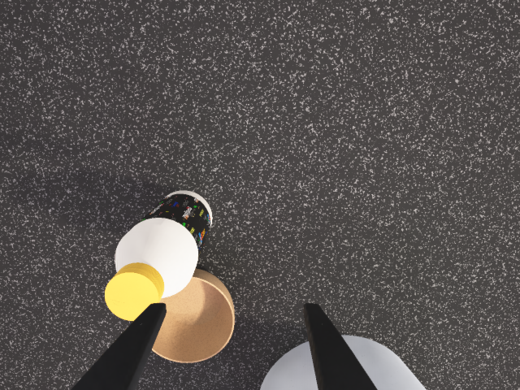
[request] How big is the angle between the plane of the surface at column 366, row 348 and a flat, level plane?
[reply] about 83°
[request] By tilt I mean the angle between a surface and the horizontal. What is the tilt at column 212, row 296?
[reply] about 0°
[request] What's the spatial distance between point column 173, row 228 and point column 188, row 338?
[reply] about 17.3 cm
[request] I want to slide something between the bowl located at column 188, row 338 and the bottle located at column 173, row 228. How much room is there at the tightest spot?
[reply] about 1.4 cm
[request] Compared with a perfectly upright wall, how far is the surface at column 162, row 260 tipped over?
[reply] about 25°
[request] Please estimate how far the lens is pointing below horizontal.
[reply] about 77°
